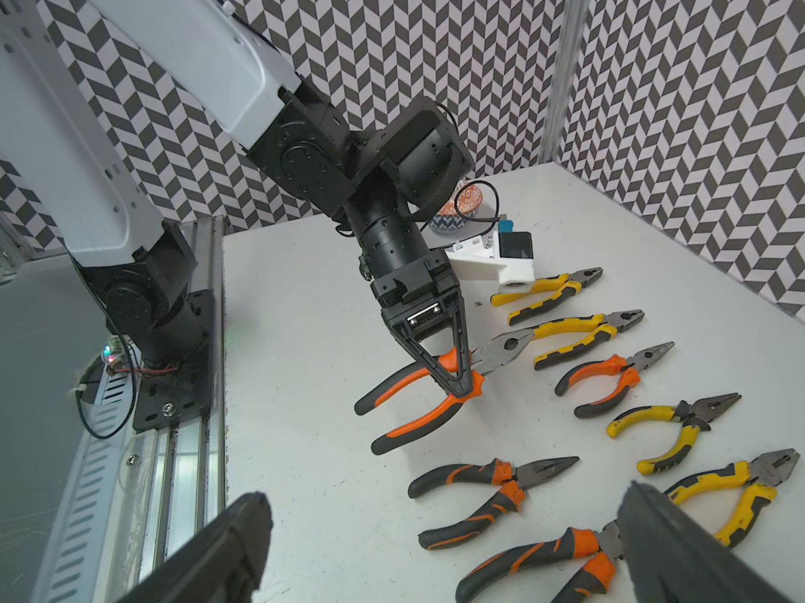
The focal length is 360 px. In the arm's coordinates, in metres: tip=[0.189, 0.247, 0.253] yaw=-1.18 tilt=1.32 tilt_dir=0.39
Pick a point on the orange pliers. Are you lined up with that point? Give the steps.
Orange pliers: pixel (505, 349)
Going straight down, the gripper lands: below the picture
Gap right in the picture ≈ 0.078 m
Gap up in the picture ≈ 0.181 m
Picture right, in the arm's axes = (cos(yaw), sin(yaw)) = (cos(-1.18), sin(-1.18)) = (0.381, -0.925)
Picture up, in the arm's axes = (-sin(yaw), cos(yaw)) = (0.925, 0.381)
Move = gap right × picture right + gap up × picture up = 0.078 × (0.381, -0.925) + 0.181 × (0.925, 0.381) = (0.197, -0.003) m
New position = tip + move = (0.189, 0.247) + (0.197, -0.003) = (0.386, 0.244) m
Distance to move = √(0.197² + (-0.003)²) = 0.197 m
Lined up (within 0.02 m)? 0.197 ≥ 0.02, so no
